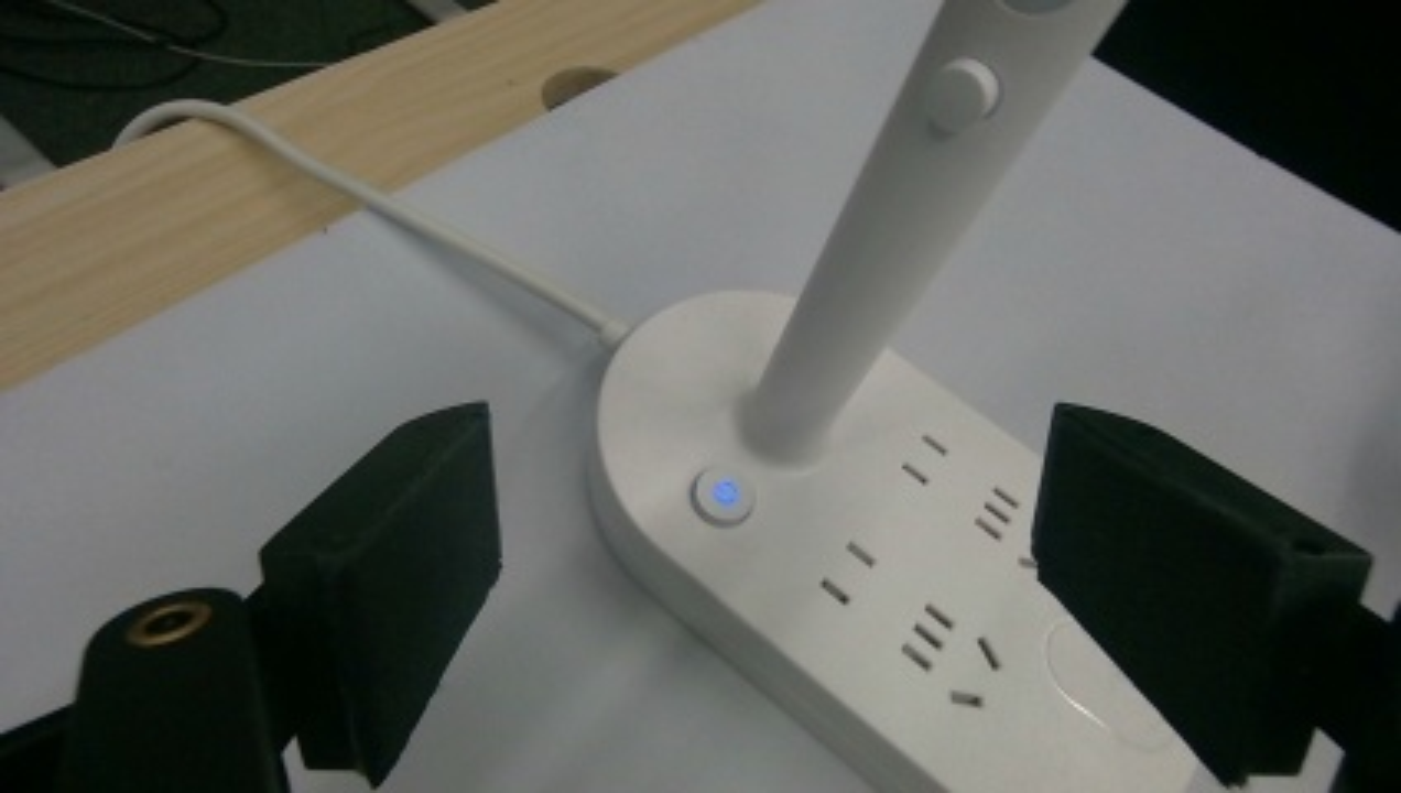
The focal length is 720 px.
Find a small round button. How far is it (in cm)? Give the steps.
Location: (721, 490)
Edge pixels: (700, 475), (742, 517)
Apparent size = sqrt((742 - 700)^2 + (517 - 475)^2) = 59 px
Actual size ≈ 1.5 cm
Distance from the camera = focal length * actual size / apparent size = 720 * 1.5 / 59 = 18.3 cm
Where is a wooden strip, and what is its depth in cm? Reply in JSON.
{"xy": [153, 219], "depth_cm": 25.3}
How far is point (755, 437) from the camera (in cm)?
18.9
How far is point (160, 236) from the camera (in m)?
0.250
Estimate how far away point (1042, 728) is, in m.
0.167
